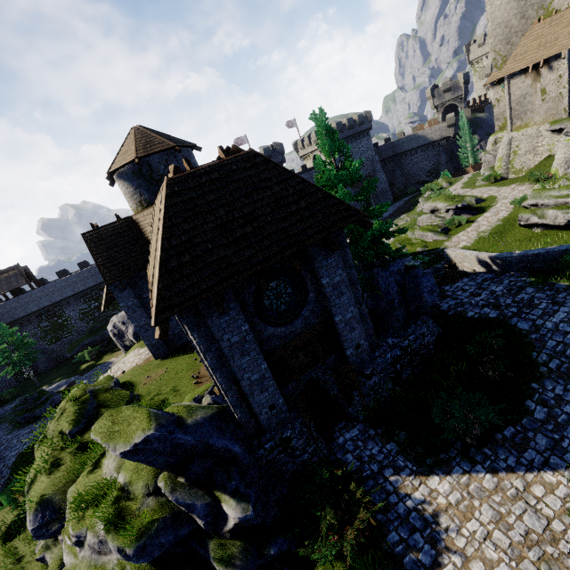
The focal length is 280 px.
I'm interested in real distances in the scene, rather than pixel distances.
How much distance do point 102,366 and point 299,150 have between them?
2000 inches

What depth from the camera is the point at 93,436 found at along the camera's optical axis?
28.1 ft

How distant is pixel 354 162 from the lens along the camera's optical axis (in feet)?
39.2

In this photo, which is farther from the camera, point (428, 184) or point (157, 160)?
point (428, 184)

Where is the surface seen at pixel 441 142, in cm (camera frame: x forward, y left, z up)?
(5422, -2974, 2702)

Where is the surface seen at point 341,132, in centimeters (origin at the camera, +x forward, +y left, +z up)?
(5053, -1003, 2708)

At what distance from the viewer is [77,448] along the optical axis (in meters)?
12.6

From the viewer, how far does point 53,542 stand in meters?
13.4

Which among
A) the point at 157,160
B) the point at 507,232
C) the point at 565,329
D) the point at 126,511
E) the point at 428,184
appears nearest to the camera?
the point at 126,511

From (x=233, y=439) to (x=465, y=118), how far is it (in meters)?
58.7

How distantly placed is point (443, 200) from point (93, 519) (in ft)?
113

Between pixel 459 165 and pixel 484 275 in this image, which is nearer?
pixel 484 275

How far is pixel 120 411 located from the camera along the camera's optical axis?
9055mm

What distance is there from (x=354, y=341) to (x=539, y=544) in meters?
6.69

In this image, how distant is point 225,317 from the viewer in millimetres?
8188

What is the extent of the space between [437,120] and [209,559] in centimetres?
7050

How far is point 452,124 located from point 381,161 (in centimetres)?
1312

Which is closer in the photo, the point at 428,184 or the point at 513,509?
the point at 513,509

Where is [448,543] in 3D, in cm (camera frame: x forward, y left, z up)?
(751, -431, -682)

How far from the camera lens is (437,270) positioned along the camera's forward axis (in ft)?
55.3

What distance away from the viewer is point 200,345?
26.9 ft

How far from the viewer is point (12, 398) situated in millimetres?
33875

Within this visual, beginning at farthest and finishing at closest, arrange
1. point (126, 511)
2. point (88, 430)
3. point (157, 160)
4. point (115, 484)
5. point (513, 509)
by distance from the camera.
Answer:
point (157, 160), point (88, 430), point (115, 484), point (126, 511), point (513, 509)
